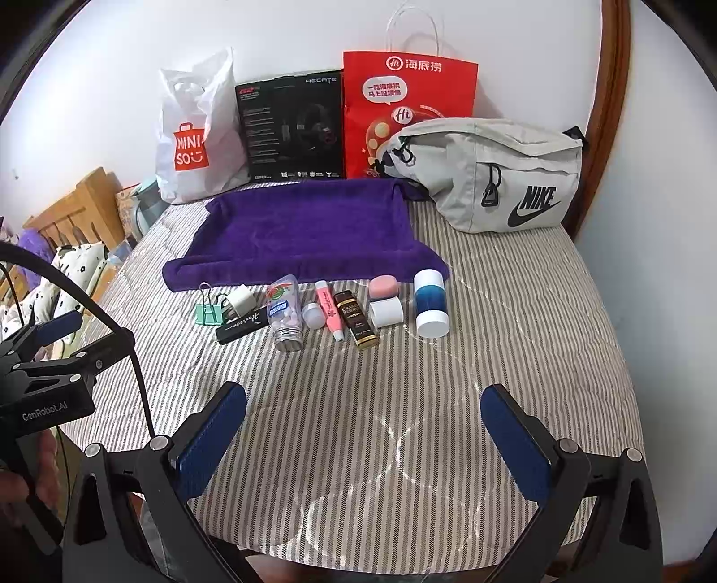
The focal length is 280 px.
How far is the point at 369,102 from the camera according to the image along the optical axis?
37.9cm

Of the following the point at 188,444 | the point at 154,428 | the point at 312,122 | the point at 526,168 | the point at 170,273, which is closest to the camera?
the point at 188,444

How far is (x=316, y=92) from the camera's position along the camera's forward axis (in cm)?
38.1

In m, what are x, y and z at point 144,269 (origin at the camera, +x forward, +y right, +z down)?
(0.388, -0.407, -0.067)

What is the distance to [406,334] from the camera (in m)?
0.306

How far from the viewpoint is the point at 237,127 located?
0.430 m

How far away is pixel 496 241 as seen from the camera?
413mm

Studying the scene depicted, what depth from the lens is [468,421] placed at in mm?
240

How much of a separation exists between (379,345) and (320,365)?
6.7cm

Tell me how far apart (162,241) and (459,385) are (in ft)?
1.871

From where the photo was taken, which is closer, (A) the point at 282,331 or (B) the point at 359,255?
(A) the point at 282,331

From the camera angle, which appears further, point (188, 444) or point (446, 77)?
point (446, 77)

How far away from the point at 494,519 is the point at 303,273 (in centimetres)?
35.2

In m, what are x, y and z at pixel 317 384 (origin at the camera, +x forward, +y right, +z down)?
(0.268, -0.047, 0.080)

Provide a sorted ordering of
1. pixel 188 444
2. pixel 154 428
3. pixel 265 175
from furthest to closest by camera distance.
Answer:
pixel 265 175 → pixel 154 428 → pixel 188 444

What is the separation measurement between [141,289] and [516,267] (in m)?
0.613

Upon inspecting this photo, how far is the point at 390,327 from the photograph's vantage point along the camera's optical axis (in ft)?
1.025

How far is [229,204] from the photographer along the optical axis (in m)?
0.446

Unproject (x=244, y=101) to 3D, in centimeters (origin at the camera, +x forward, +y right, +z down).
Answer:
(38.8, -23.0, -39.4)

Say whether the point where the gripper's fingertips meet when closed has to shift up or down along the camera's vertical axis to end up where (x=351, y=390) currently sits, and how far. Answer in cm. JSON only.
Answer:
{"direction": "down", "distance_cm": 4.7}

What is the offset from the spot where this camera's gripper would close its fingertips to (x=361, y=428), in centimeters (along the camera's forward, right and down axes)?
(11.2, -0.3, 7.8)

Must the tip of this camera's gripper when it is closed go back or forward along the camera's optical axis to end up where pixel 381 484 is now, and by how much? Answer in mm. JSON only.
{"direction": "forward", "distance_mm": 78}

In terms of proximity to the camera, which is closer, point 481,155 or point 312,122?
point 481,155

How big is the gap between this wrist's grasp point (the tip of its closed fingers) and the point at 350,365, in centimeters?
15.6

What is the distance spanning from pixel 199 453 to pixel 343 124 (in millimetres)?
532

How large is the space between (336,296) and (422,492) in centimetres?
23.5

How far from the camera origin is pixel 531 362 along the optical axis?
10.94 inches
